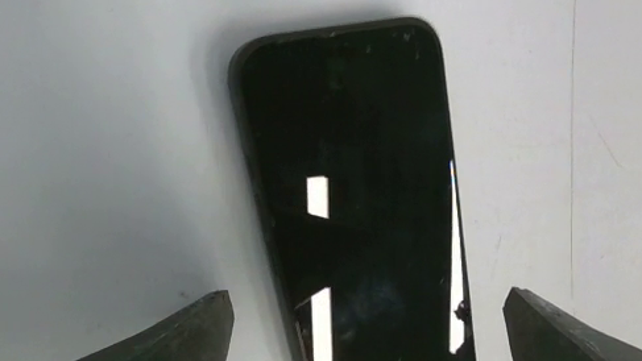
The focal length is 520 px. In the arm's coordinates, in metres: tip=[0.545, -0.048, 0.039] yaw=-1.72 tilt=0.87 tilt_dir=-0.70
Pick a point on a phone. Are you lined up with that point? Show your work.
Phone: at (353, 227)
Where the gripper would land if lowered vertically: (331, 276)
Offset right in the image: about 0.009 m
Offset up in the image: about 0.015 m
Image right, in the arm's axes = (cos(yaw), sin(yaw)) = (cos(-1.72), sin(-1.72)) = (-0.149, -0.989)
Image up, in the arm's axes = (-sin(yaw), cos(yaw)) = (0.989, -0.149)
Move = offset right * image right + offset up * image up = 0.009 * (-0.149, -0.989) + 0.015 * (0.989, -0.149) = (0.013, -0.011) m
Goal = tip + move = (0.545, -0.048) + (0.013, -0.011) = (0.558, -0.059) m
Length of the move = sqrt(0.013^2 + (-0.011)^2) = 0.017 m
Lined up (within 0.02 m)? 0.017 < 0.02, so yes
